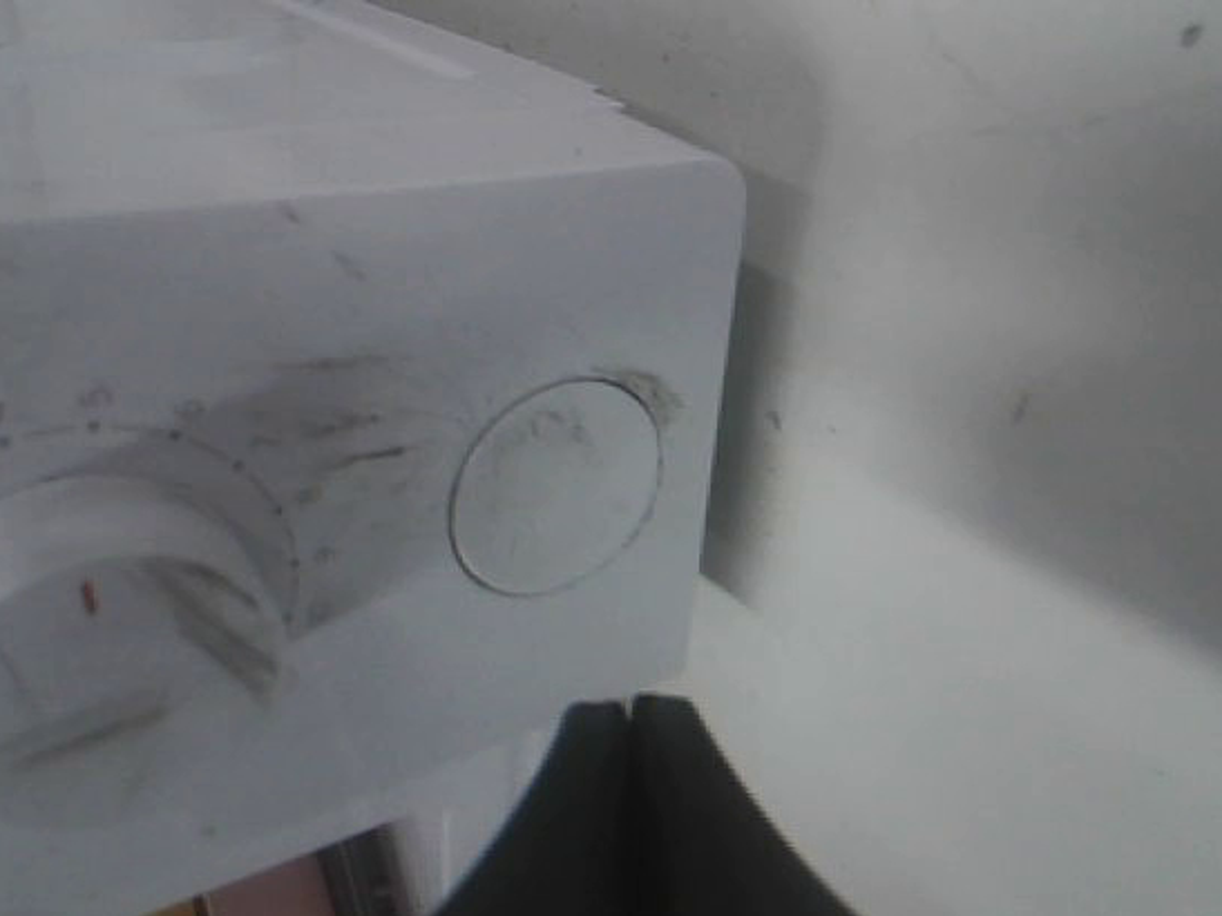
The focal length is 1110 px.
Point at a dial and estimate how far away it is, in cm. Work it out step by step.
Pixel: (74, 649)
Opposite edges: (84, 476), (104, 820)
Size in the image = sqrt((104 - 84)^2 + (820 - 476)^2) = 345 px
Physical size: about 3.8 cm
Distance = focal length * physical size / size in the image = 1110 * 3.8 / 345 = 12.2 cm
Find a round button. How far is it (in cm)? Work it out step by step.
Pixel: (557, 483)
Opposite edges: (470, 575), (640, 404)
Size in the image = sqrt((640 - 470)^2 + (575 - 404)^2) = 241 px
Physical size: about 3.4 cm
Distance = focal length * physical size / size in the image = 1110 * 3.4 / 241 = 15.7 cm
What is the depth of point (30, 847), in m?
0.139
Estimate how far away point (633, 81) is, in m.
0.200
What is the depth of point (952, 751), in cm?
16.8
